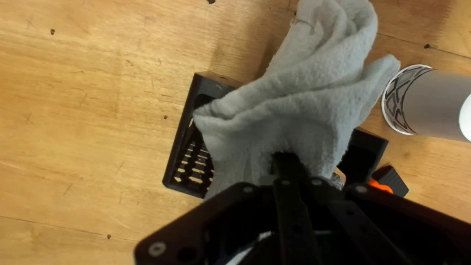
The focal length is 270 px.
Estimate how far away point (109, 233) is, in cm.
33.7
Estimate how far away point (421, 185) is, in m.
0.331
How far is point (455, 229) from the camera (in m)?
0.095
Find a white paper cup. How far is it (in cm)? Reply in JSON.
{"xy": [425, 99], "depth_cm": 24.8}
